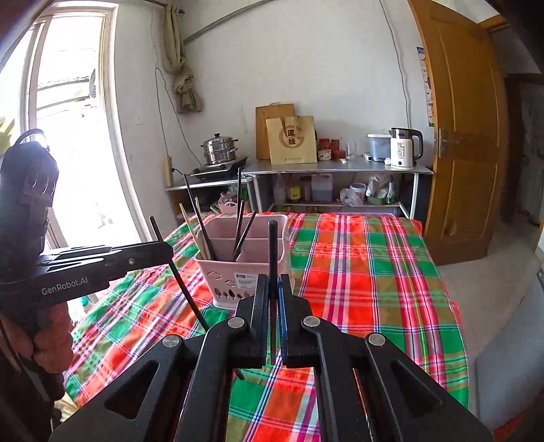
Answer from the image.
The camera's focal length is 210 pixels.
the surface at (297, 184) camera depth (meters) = 1.55
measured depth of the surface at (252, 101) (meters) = 1.45
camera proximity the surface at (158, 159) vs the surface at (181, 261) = surface at (181, 261)
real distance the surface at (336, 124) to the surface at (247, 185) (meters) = 0.81
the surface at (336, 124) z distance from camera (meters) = 1.36
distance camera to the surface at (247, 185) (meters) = 1.29
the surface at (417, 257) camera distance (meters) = 0.38
